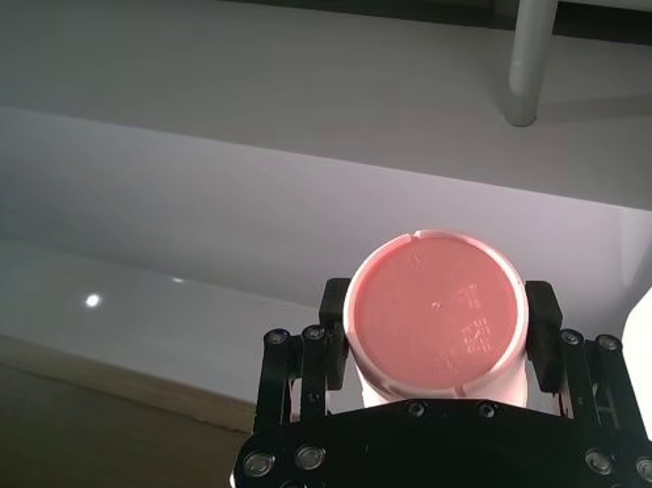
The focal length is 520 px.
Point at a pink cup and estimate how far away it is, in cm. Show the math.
Position in the image: (436, 306)
Edge pixels: (344, 318), (526, 318)
Span in the image = 526 − 344 = 182 px
Physical span ≈ 5.3 cm
Depth = focal length × physical span ÷ span in the image = 520 × 5.3 ÷ 182 = 15.1 cm
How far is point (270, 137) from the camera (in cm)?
77.4
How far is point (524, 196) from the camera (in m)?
0.70
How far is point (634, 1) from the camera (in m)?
0.83
